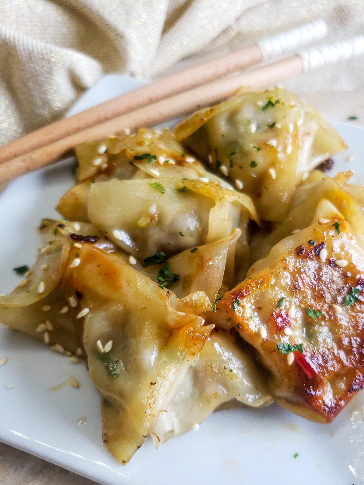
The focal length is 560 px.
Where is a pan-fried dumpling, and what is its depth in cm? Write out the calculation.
Location: (134, 343)
Edge pixels: (117, 258), (136, 450)
Apparent size = sqrt((136 - 117)**2 + (450 - 258)**2) = 193 px
Real size ~ 5.1 cm
Depth = focal length * real size / apparent size = 560 * 5.1 / 193 = 14.8 cm
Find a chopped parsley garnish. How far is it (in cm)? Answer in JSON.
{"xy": [289, 348], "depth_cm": 14.7}
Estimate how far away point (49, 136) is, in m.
0.196
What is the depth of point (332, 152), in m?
0.195
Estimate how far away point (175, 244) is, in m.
0.170
